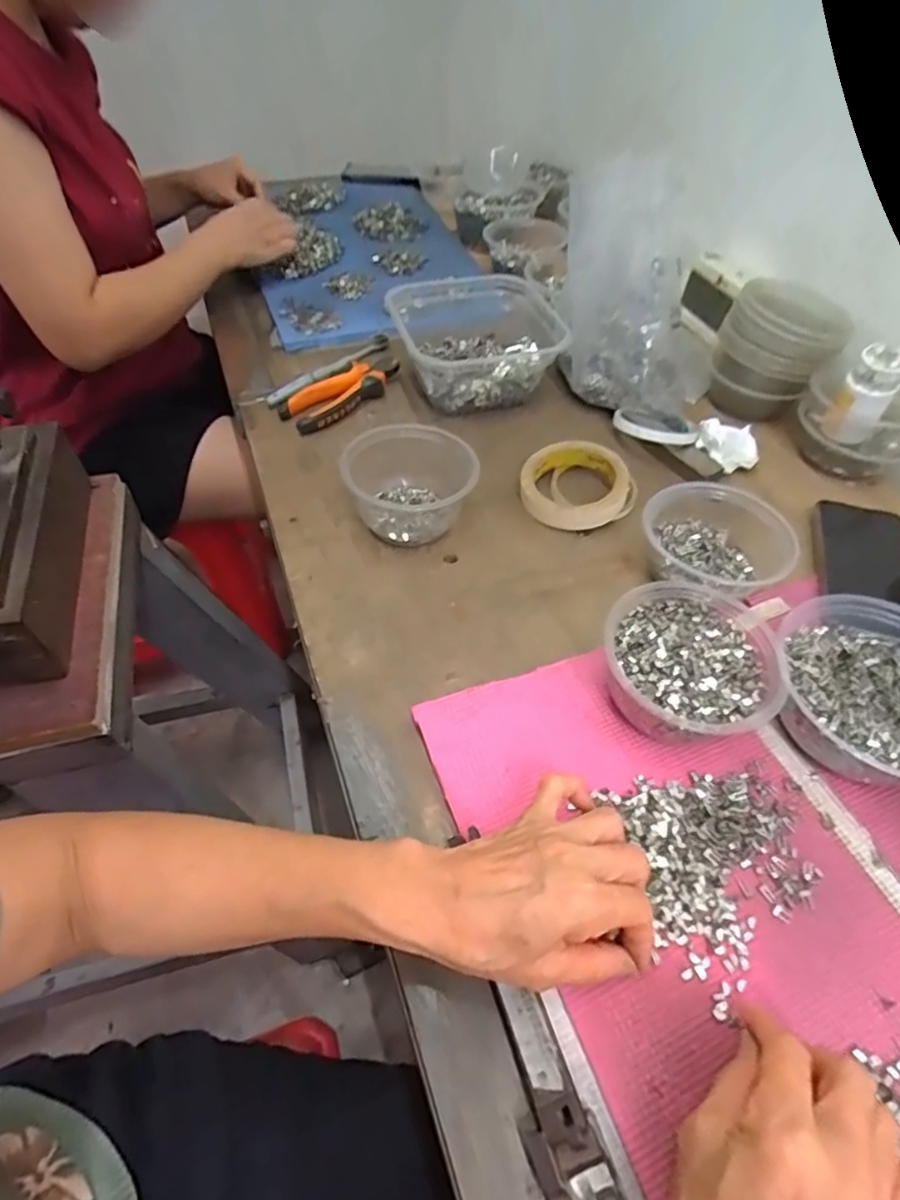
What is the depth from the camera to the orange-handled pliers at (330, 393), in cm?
66.7
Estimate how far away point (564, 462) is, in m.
0.559
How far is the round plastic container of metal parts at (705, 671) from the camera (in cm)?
42.3
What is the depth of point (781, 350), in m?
0.596
